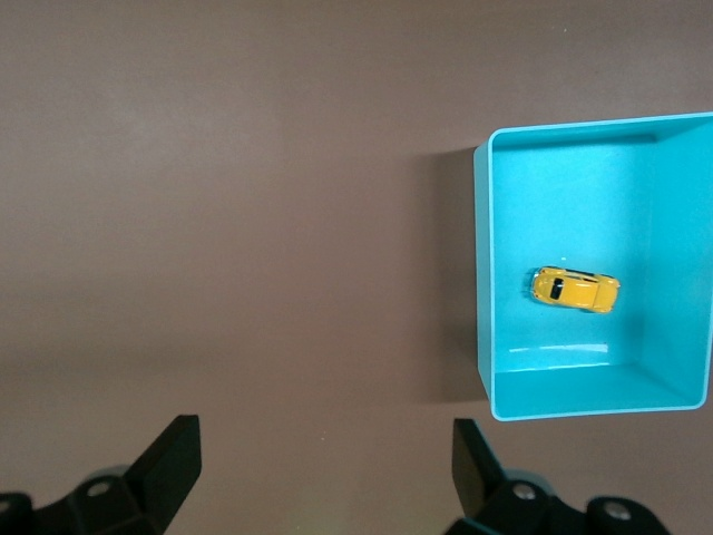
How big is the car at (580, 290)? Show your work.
Physical span: about 10.1 cm
Edges: (532, 282), (616, 296)
Span in pixels = sqrt((616 - 532)^2 + (296 - 282)^2) = 85 px
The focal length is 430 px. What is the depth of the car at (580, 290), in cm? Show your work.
Depth = focal length * physical span / span in pixels = 430 * 10.1 / 85 = 51.1 cm
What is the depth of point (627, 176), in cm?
53.1
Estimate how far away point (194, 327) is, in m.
0.58
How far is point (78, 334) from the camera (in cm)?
58.6
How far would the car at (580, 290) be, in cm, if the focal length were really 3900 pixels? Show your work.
Depth = focal length * physical span / span in pixels = 3900 * 10.1 / 85 = 463.4 cm
